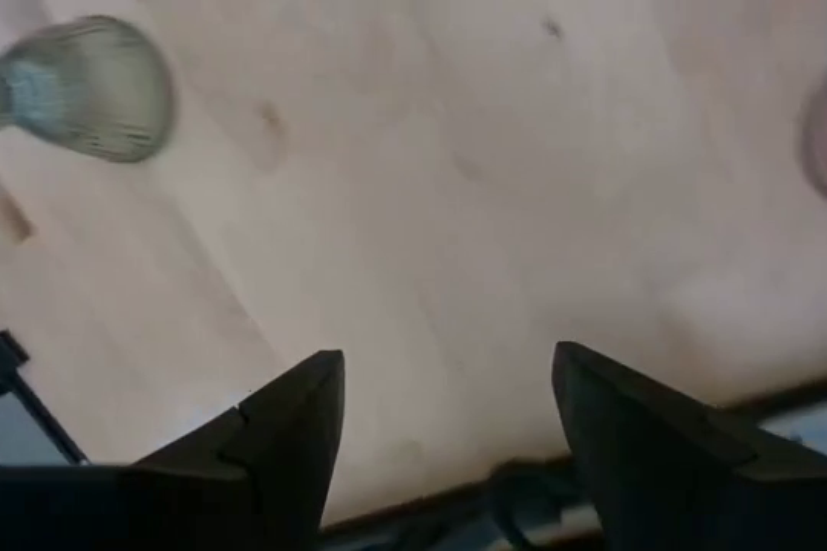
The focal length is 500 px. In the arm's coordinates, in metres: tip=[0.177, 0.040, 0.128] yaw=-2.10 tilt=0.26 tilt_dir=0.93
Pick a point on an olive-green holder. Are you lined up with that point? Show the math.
Olive-green holder: pixel (62, 84)
Spot straight below the gripper: (497, 231)
Offset right in the image ≈ -0.181 m
Offset up in the image ≈ 0.063 m
Image right, in the arm's axes = (cos(yaw), sin(yaw)) = (cos(-2.10), sin(-2.10)) = (-0.505, -0.863)
Image up, in the arm's axes = (-sin(yaw), cos(yaw)) = (0.863, -0.505)
Move = offset right × image right + offset up × image up = -0.181 × (-0.505, -0.863) + 0.063 × (0.863, -0.505) = (0.146, 0.124) m
Goal = tip + move = (0.177, 0.040) + (0.146, 0.124) = (0.323, 0.164) m
Length of the move = √(0.146² + 0.124²) = 0.192 m
Lined up (within 0.02 m)? 0.192 ≥ 0.02, so no
